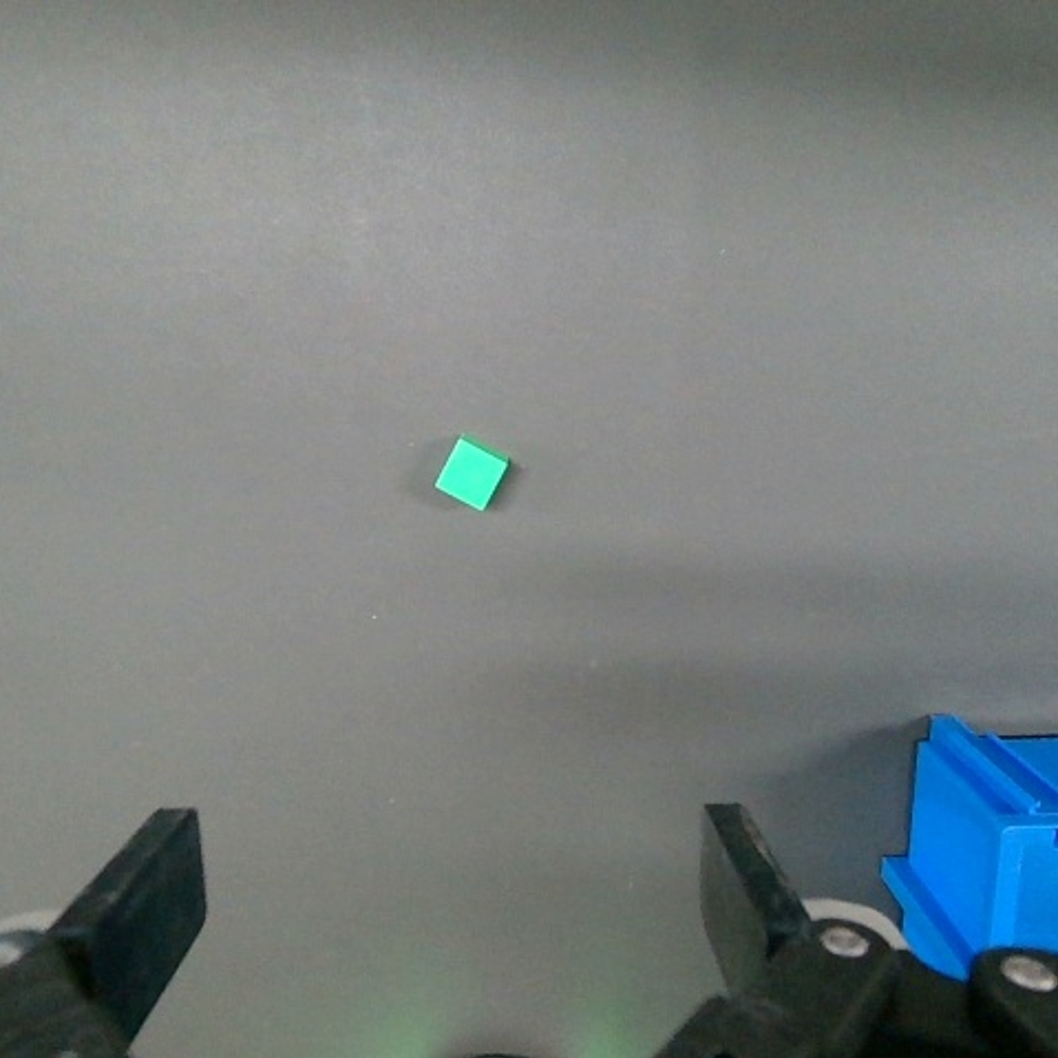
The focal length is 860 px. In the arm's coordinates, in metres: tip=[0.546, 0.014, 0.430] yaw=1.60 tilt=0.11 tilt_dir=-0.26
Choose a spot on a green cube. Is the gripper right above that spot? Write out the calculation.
Green cube: at (473, 469)
Spot straight below the gripper: (512, 508)
Gap right in the picture ~ -0.025 m
Gap up in the picture ~ 0.030 m
Picture right, in the arm's axes = (cos(yaw), sin(yaw)) = (cos(1.60), sin(1.60)) = (-0.029, 1.000)
Picture up, in the arm's axes = (-sin(yaw), cos(yaw)) = (-1.000, -0.029)
Move = gap right * picture right + gap up * picture up = -0.025 * (-0.029, 1.000) + 0.030 * (-1.000, -0.029) = (-0.029, -0.026) m
New position = tip + move = (0.546, 0.014) + (-0.029, -0.026) = (0.517, -0.012) m
Distance to move = sqrt((-0.029)**2 + (-0.026)**2) = 0.039 m
Lined up (within 0.02 m)? 0.039 >= 0.02, so no
